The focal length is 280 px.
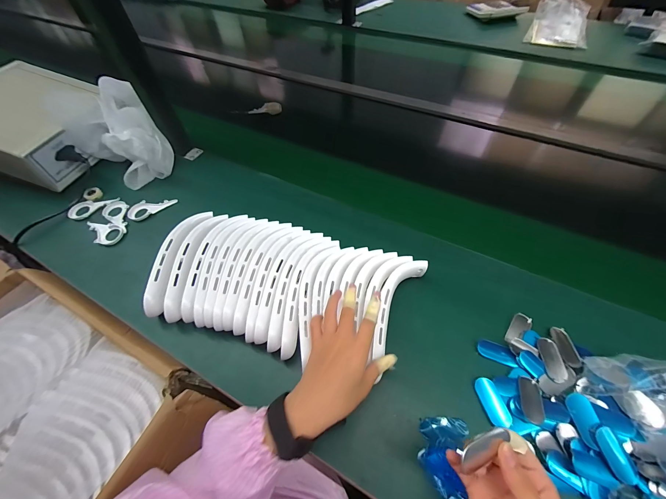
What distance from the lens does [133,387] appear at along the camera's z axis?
1.380 ft

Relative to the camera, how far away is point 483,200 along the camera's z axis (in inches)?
70.52

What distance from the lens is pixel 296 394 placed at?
300 mm

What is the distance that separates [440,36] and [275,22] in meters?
0.71

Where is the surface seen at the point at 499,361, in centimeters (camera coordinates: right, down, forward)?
(23.5, 15.9, 40.0)

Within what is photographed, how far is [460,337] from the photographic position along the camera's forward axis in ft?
1.38

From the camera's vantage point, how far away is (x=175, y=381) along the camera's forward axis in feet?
1.29

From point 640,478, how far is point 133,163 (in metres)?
0.95

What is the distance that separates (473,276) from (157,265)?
49.8 centimetres

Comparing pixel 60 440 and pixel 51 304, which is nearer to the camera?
pixel 60 440

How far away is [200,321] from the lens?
41.7 centimetres

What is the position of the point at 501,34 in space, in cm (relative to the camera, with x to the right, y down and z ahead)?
(60.6, -77.2, 101.7)

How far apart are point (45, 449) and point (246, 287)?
0.33m

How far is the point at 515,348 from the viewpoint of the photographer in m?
0.39

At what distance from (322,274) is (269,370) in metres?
0.16

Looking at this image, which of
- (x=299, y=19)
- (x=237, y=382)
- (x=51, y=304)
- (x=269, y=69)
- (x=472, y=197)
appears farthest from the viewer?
(x=472, y=197)

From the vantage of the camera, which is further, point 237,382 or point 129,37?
point 129,37

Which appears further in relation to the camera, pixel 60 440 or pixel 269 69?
pixel 269 69

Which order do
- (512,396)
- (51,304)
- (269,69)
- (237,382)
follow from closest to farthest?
(512,396) < (237,382) < (51,304) < (269,69)

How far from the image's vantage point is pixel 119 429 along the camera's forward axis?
1.273ft

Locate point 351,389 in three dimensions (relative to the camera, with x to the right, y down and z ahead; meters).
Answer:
(0.020, 0.149, 0.300)

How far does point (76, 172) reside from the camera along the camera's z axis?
2.132 ft

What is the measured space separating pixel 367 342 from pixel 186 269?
1.011 ft
